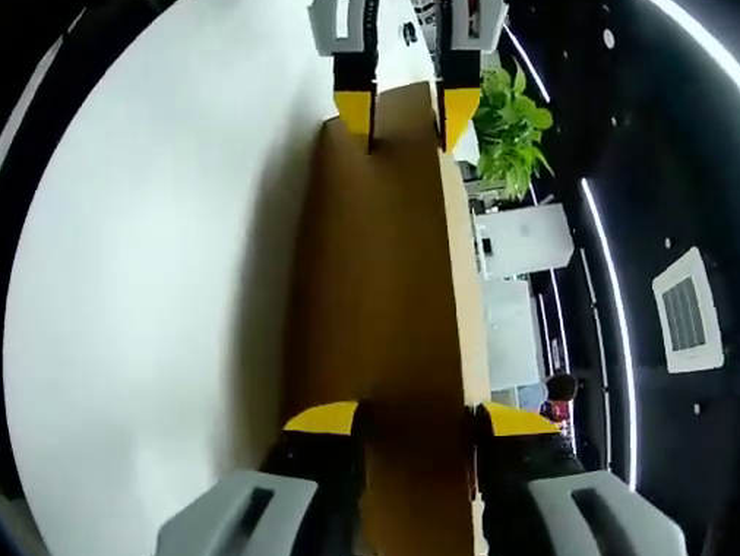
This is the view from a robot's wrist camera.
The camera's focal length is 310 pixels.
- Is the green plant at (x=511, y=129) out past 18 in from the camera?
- Yes
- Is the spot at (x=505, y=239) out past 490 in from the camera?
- No
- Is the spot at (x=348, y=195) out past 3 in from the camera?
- Yes
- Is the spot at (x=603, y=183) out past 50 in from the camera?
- Yes
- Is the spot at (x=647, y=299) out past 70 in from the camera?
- Yes
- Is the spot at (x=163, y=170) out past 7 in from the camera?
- No
